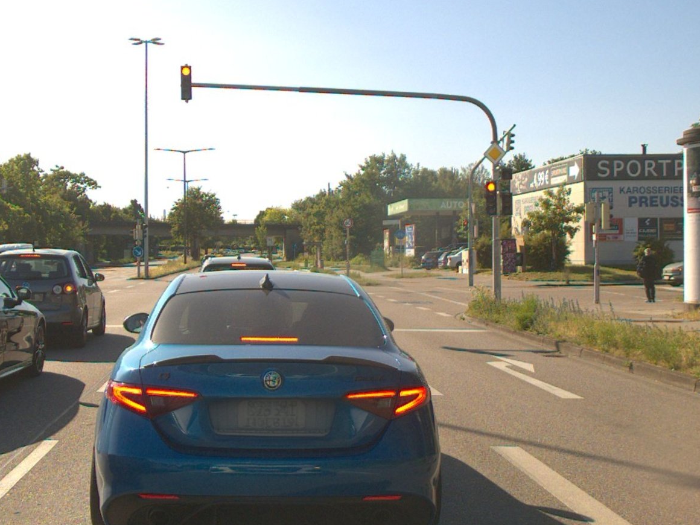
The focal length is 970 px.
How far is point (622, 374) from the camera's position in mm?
13795

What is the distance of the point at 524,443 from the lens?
27.4ft

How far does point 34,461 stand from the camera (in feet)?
23.0

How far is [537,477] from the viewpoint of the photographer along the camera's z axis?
696cm

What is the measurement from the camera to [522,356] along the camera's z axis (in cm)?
1590

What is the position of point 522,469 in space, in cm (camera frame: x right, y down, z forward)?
(128, 146, 738)

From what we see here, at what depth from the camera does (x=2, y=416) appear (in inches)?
360

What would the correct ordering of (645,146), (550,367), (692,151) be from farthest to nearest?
(645,146) > (692,151) > (550,367)

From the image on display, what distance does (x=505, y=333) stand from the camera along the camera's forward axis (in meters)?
20.4

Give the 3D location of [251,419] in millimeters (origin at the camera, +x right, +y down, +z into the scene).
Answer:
(-474, 715, 4650)

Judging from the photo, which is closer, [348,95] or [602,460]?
[602,460]

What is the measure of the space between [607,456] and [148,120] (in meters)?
55.1

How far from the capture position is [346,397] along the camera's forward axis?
463cm

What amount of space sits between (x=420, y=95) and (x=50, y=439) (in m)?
18.5

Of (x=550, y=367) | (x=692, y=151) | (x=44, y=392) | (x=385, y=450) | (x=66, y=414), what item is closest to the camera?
(x=385, y=450)

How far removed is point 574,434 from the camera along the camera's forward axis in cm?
881

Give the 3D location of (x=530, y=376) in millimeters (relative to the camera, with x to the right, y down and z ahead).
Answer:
(2392, 1450, 13291)

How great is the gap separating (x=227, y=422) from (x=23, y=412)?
548 cm

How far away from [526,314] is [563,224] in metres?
35.7

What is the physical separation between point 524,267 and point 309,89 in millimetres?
34299

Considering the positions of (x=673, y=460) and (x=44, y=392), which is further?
(x=44, y=392)

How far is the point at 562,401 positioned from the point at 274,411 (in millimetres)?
6914

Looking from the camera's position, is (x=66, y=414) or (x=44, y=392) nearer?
(x=66, y=414)
